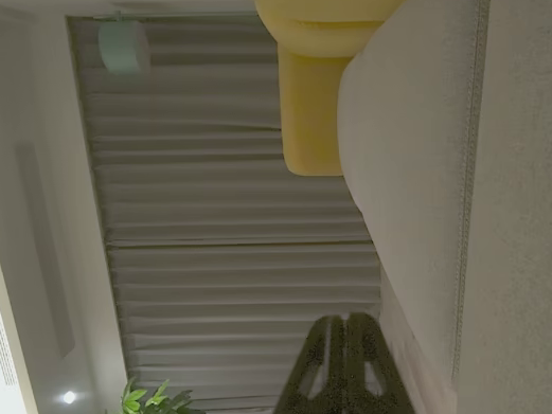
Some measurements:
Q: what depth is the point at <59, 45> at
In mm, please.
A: 3840mm from the camera.
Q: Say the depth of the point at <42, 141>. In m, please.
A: Around 3.936m.
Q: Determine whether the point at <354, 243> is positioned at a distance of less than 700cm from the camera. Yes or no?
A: yes
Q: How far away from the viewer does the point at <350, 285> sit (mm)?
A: About 3990mm.
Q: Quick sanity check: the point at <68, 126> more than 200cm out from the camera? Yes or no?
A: yes
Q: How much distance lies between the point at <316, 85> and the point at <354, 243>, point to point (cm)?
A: Roughly 145.5cm in a straight line.
